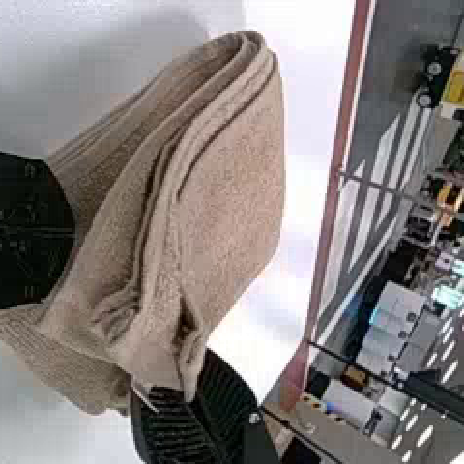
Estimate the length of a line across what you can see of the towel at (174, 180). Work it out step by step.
Physical span ≈ 24.9 cm
Endpoints: (57, 390), (258, 33)
Span in the image = √((258 − 57)² + (390 − 33)²) = 410 px
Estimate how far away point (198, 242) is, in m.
0.251
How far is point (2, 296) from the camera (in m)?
0.178
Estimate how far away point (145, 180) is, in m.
0.204
